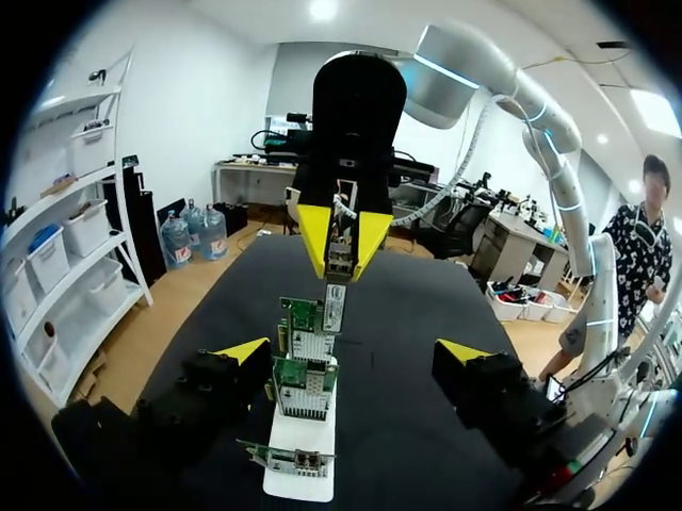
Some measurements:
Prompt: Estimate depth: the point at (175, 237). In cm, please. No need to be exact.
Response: 140 cm.

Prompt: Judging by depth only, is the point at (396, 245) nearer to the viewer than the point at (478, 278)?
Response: No.

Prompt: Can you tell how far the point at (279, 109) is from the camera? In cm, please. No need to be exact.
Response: 255 cm.

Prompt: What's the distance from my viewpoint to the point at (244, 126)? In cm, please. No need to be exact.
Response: 236 cm.

